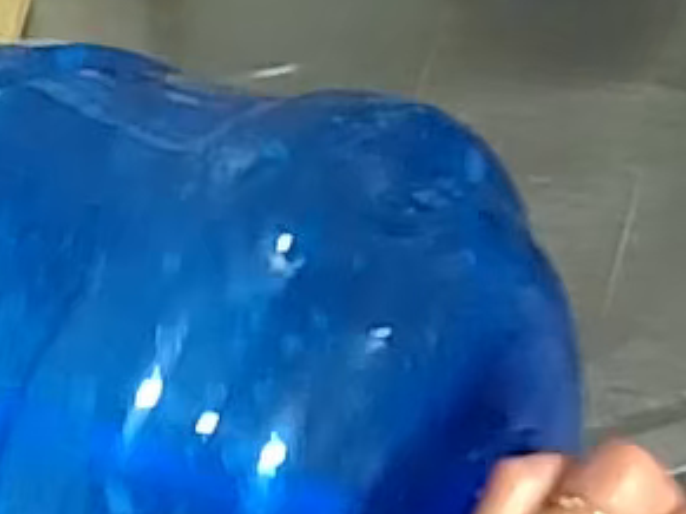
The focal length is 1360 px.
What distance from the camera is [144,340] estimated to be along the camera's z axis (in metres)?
0.321

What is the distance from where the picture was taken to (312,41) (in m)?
1.140

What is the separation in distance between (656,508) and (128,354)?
0.443 feet

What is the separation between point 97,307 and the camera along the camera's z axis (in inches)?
12.81

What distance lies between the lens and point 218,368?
0.330 meters

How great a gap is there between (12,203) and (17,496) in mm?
82

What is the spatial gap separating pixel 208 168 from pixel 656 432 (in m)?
0.419

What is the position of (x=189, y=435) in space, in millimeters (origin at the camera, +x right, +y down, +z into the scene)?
(-37, 42, 327)

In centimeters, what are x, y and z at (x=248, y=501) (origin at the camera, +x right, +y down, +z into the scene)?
(-2.3, 5.9, 33.5)

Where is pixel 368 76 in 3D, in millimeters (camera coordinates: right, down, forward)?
(22, -154, 1154)

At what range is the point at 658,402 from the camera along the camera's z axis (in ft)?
2.323

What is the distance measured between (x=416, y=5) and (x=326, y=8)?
7.5 cm

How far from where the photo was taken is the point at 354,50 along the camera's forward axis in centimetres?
114.5

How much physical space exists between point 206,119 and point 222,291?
0.210 feet

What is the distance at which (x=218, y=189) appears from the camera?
1.115 feet

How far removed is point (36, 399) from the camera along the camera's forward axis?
32.3 centimetres

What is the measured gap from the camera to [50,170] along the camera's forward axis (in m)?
0.366
